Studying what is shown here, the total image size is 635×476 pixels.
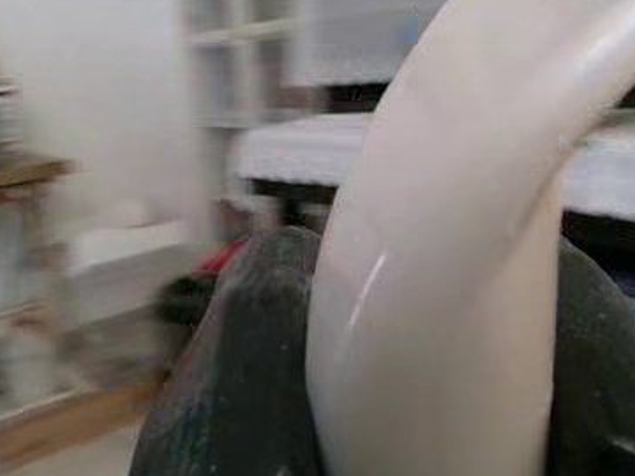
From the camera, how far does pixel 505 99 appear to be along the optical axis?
0.235 ft

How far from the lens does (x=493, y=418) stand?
0.059 metres

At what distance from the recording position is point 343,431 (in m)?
0.060

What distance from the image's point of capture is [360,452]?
0.196 ft

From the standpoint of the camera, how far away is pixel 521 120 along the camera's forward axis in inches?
2.77
